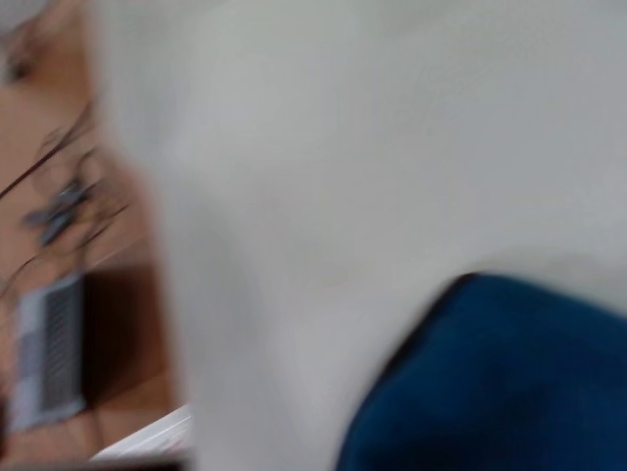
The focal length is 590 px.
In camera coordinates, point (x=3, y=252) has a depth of 54.5 cm.
